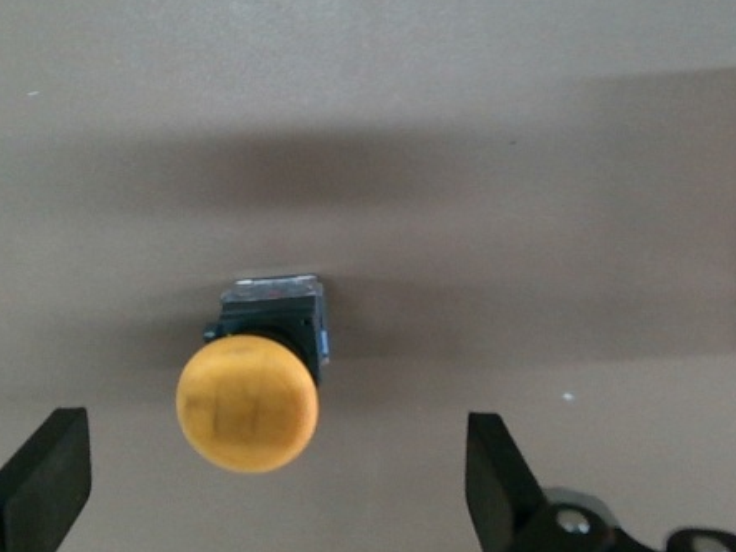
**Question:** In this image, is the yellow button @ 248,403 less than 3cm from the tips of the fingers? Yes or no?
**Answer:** yes

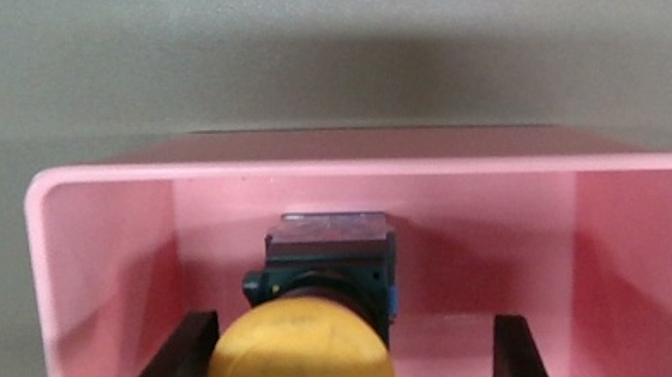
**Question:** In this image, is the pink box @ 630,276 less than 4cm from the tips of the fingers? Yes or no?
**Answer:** no

